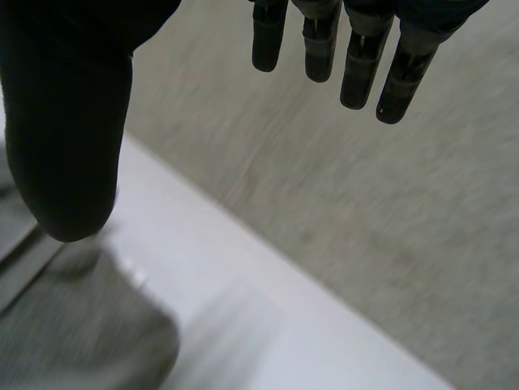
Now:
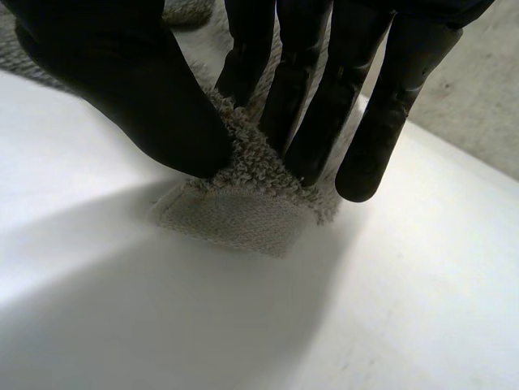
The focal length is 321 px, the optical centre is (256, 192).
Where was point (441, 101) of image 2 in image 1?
[305, 245]
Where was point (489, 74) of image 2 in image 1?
[334, 232]
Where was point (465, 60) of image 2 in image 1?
[320, 219]
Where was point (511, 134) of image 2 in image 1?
[350, 276]
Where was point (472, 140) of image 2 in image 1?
[326, 277]
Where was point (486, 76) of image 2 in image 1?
[333, 233]
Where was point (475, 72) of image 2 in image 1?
[326, 229]
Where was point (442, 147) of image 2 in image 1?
[299, 288]
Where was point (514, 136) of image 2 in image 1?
[352, 278]
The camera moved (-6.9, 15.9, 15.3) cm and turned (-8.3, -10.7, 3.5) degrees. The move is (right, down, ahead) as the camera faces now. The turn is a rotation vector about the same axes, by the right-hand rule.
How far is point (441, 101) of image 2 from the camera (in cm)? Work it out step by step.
Match in image 1: (305, 245)
Lens distortion: small
With the camera's turn undone = (305, 245) rotated by (8.3, 10.7, -3.5) degrees = (370, 194)
Shift in y = 194 - 101 = 93 px
Pixels from centre = 194 - 192 = 2 px
Depth = (focal length * move down - pixels from centre * move ahead) / shift = (321 * 15.9 - 2 * 15.3) / 93 = (5103.9 - 30.6) / 93 = 5073.3 / 93 = 54.6 cm
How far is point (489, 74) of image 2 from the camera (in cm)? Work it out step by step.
Match in image 1: (334, 232)
Lens distortion: small
With the camera's turn undone = (334, 232) rotated by (8.3, 10.7, -3.5) degrees = (402, 179)
Shift in y = 179 - 74 = 105 px
Pixels from centre = 179 - 192 = -13 px
Depth = (focal length * move down - pixels from centre * move ahead) / shift = (321 * 15.9 - (-13) * 15.3) / 105 = (5103.9 - (-198.9)) / 105 = 5302.8 / 105 = 50.5 cm
